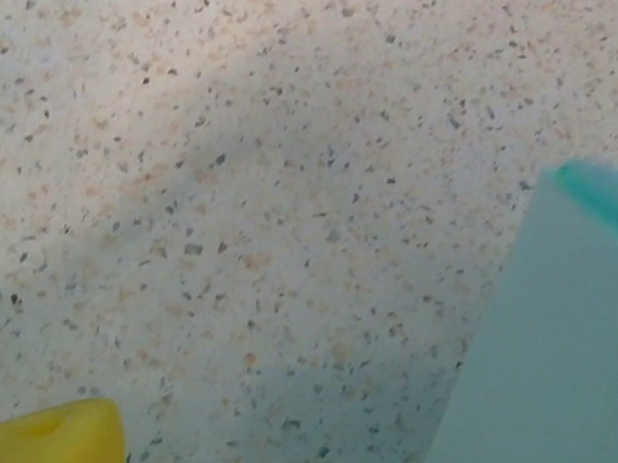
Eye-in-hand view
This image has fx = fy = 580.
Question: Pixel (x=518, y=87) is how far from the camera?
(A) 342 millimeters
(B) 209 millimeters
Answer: B

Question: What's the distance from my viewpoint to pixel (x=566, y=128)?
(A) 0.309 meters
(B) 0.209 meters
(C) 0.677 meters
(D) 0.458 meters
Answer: B

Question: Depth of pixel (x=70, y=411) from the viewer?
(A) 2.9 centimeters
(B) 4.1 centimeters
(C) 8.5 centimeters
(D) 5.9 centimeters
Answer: C

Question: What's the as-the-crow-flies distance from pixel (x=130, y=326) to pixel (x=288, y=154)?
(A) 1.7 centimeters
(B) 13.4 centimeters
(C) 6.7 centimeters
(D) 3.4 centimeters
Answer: C

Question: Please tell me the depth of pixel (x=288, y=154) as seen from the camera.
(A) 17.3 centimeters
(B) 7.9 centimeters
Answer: A

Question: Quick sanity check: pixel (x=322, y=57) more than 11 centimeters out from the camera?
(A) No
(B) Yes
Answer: B

